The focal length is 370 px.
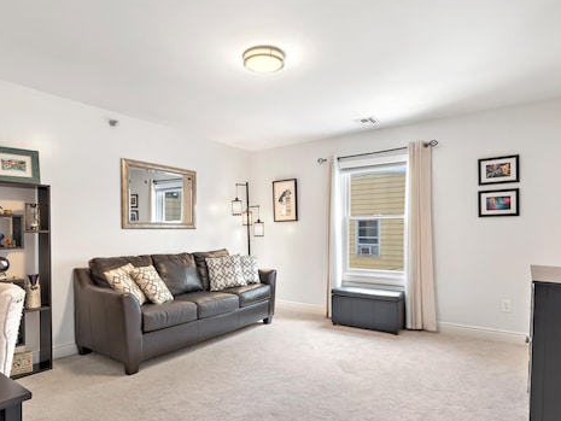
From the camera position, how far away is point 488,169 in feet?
13.7

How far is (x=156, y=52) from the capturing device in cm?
271

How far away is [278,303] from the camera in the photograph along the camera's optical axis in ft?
18.9

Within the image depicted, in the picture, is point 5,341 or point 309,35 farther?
point 309,35

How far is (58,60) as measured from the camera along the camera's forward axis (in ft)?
9.20

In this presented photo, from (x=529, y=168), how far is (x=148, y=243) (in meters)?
4.25

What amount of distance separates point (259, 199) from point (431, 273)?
2778 mm

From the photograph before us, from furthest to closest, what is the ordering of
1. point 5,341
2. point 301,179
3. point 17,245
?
point 301,179 → point 17,245 → point 5,341

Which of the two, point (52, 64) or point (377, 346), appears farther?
point (377, 346)

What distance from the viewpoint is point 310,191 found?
5502 millimetres

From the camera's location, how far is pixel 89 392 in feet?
8.79

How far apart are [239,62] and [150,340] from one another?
2445mm

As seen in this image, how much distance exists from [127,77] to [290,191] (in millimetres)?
3017

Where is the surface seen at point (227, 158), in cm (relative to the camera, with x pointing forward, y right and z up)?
(568, -82, 79)

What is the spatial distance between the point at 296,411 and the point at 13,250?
2.75 meters

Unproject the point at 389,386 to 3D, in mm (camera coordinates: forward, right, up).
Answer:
(2861, 831, -1357)

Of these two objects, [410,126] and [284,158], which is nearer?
[410,126]

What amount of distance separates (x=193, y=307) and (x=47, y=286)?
131cm

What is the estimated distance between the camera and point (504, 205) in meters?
4.08

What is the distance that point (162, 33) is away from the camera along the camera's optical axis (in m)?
2.45

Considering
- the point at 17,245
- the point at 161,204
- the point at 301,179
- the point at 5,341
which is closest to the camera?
the point at 5,341

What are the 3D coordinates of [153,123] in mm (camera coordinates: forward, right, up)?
(4526, -1557, 1061)

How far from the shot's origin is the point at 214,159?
5.43 m
